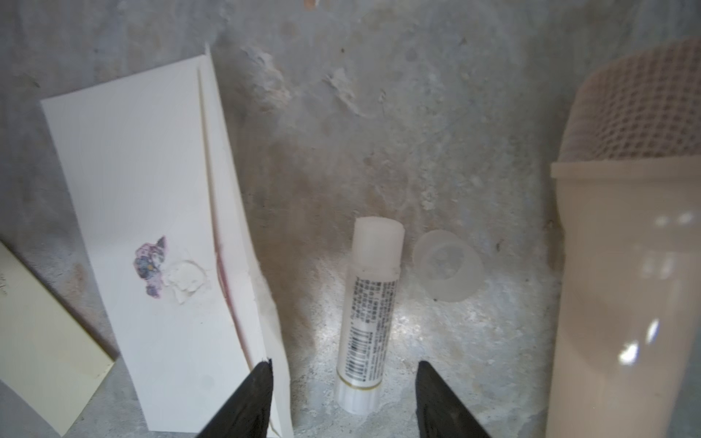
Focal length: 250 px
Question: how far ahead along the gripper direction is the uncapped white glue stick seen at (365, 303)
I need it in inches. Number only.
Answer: 1.1

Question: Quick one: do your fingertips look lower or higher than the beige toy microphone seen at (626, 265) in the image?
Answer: lower

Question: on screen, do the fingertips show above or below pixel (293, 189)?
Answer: below

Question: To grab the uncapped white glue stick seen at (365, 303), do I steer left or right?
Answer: right

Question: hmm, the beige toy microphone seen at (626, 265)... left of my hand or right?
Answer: right

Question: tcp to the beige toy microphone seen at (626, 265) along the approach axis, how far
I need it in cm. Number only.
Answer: 0.7

